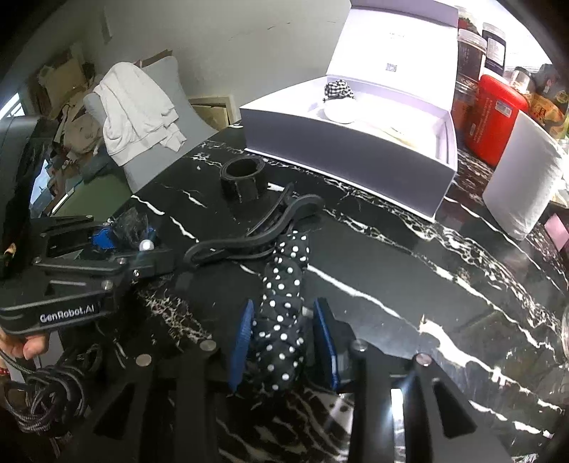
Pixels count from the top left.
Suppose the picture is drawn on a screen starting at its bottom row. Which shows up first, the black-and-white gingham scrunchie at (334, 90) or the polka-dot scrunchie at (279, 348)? the polka-dot scrunchie
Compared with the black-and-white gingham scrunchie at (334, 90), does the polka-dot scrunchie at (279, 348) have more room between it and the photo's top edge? yes
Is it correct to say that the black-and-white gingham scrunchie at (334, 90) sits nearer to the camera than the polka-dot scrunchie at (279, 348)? no
